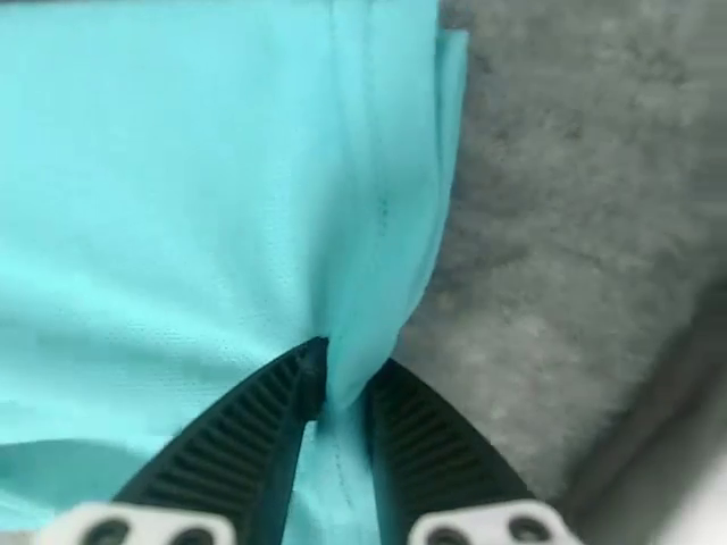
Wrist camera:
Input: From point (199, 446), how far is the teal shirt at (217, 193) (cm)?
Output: about 5.5 cm
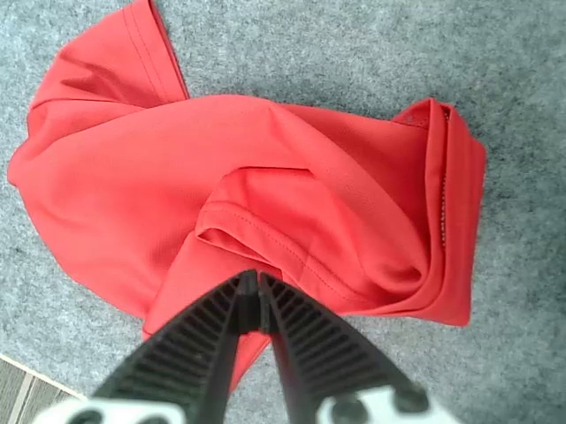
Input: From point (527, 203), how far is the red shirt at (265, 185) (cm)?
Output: about 15.0 cm
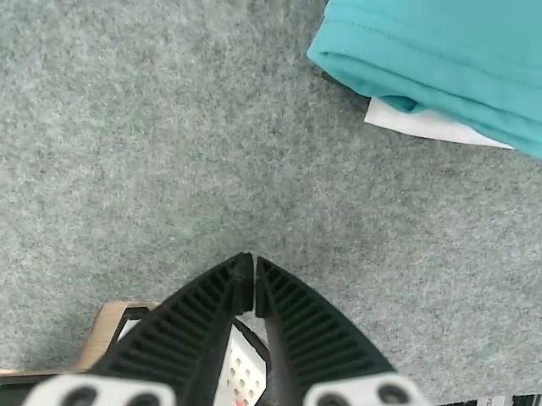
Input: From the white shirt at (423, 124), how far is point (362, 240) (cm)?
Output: about 8.0 cm
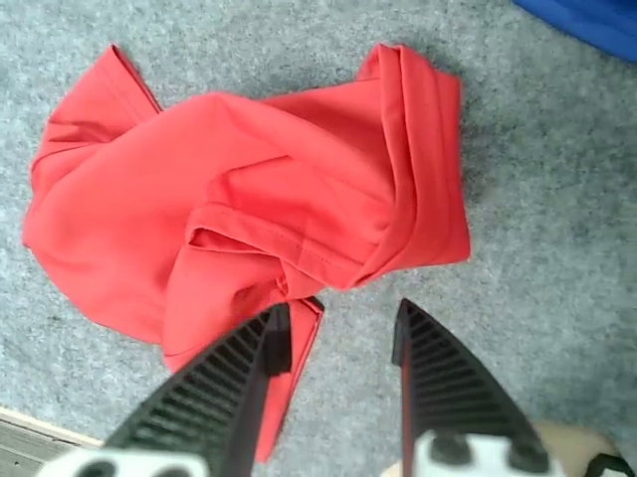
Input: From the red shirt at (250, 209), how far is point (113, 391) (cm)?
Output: about 17.4 cm
